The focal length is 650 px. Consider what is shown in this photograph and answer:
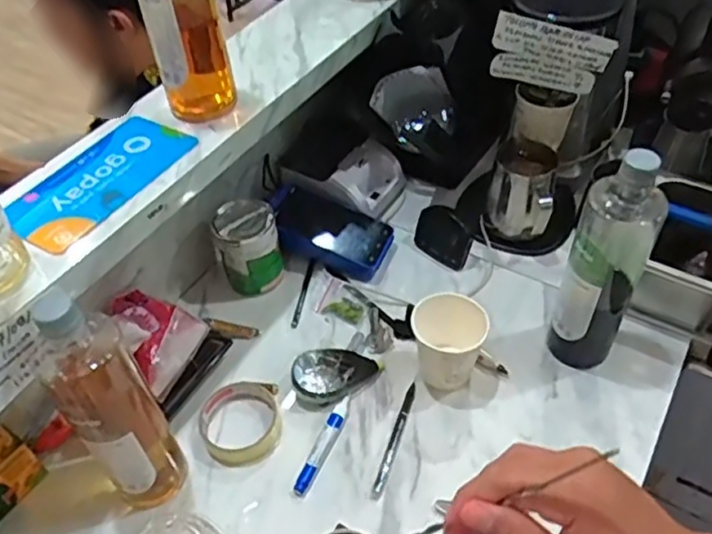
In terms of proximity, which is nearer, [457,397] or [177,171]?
[177,171]

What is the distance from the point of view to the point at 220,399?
2.295 feet

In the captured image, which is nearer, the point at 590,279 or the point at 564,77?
the point at 590,279

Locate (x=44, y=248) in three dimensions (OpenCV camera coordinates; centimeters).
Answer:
(-25.9, -1.5, 53.9)

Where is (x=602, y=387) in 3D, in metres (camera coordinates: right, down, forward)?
(0.268, 0.131, 0.704)

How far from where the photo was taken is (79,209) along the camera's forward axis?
22.41 inches

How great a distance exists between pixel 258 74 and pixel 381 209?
264mm

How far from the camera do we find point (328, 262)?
2.704ft

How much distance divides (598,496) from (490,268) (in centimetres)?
51.2

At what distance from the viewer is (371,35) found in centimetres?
78.2

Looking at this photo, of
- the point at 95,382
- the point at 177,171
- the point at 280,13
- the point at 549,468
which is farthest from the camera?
the point at 280,13

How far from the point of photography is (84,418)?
52.8 cm

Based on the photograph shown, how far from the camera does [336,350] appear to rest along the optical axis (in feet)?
2.404

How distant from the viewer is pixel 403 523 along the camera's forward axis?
61.5cm

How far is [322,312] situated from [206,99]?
0.288m

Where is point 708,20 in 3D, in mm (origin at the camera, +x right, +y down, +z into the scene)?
(393, -275, 723)

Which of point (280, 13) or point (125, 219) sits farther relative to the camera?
point (280, 13)

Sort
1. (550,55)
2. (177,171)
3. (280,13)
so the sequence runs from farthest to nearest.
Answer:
(280,13)
(550,55)
(177,171)

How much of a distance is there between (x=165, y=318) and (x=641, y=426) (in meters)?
0.515

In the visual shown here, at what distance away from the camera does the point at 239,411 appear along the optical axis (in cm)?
71.2

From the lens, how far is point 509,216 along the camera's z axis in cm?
86.0

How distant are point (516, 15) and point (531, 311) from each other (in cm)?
33.5

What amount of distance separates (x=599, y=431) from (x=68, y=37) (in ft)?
2.949
